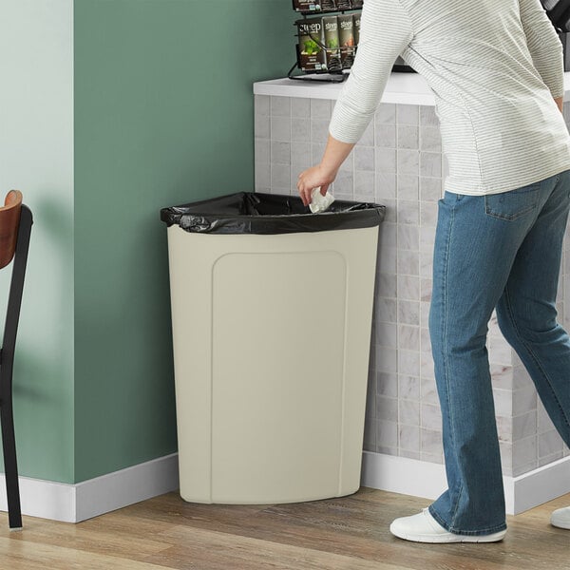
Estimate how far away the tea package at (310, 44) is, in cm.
528.5
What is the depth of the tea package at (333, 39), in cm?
529.5
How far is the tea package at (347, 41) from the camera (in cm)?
533.0
